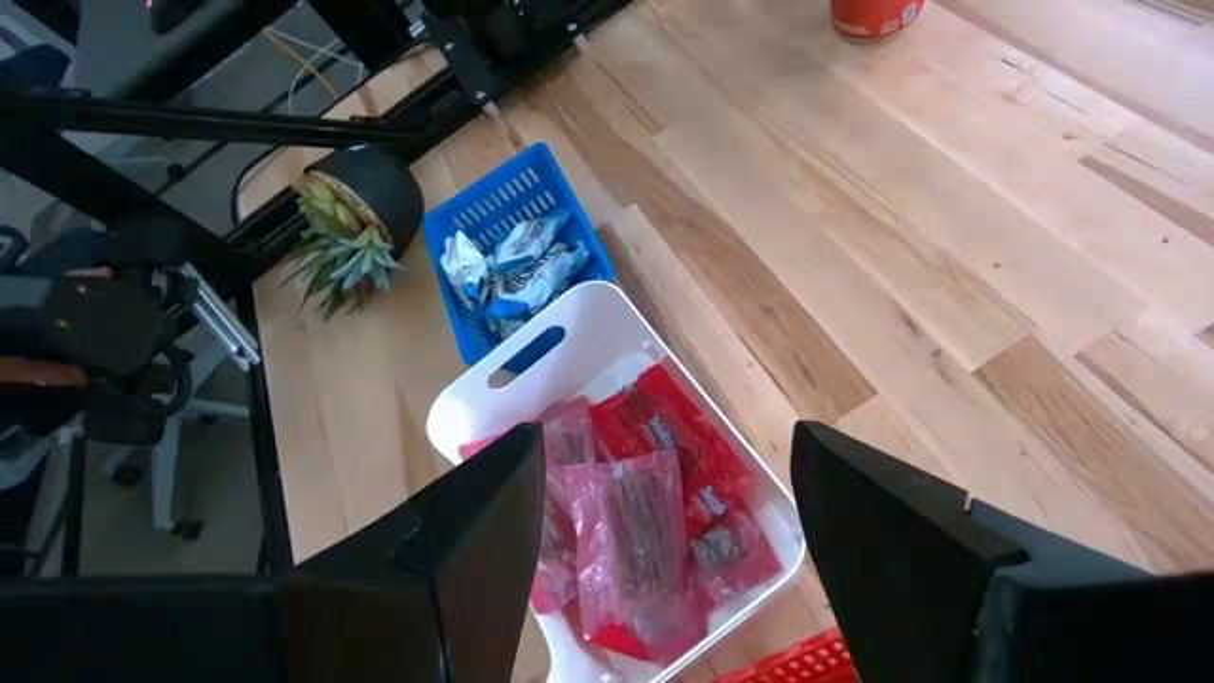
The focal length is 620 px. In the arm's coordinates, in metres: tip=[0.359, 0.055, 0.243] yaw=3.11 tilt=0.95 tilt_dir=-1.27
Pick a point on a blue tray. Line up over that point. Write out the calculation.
Blue tray: at (524, 188)
Where the gripper would land: (843, 604)
Offset right in the image ≈ -0.183 m
Offset up in the image ≈ 0.305 m
Image right, in the arm's axes = (cos(yaw), sin(yaw)) = (cos(3.11), sin(3.11)) = (-1.000, 0.032)
Image up, in the arm's axes = (-sin(yaw), cos(yaw)) = (-0.032, -1.000)
Move = offset right · image right + offset up · image up = -0.183 · (-1.000, 0.032) + 0.305 · (-0.032, -1.000) = (0.173, -0.311) m
Target = tip + move = (0.359, 0.055) + (0.173, -0.311) = (0.532, -0.256) m
Distance to move = √(0.173² + (-0.311)²) = 0.356 m
Lined up before moving (within 0.02 m)? 0.356 ≥ 0.02, so no
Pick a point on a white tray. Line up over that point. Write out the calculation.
White tray: at (609, 348)
Where the gripper would land: (843, 604)
Offset right in the image ≈ -0.113 m
Offset up in the image ≈ 0.154 m
Image right, in the arm's axes = (cos(yaw), sin(yaw)) = (cos(3.11), sin(3.11)) = (-1.000, 0.032)
Image up, in the arm's axes = (-sin(yaw), cos(yaw)) = (-0.032, -1.000)
Move = offset right · image right + offset up · image up = -0.113 · (-1.000, 0.032) + 0.154 · (-0.032, -1.000) = (0.108, -0.158) m
Target = tip + move = (0.359, 0.055) + (0.108, -0.158) = (0.467, -0.103) m
Distance to move = √(0.108² + (-0.158)²) = 0.191 m
Lined up before moving (within 0.02 m)? 0.191 ≥ 0.02, so no
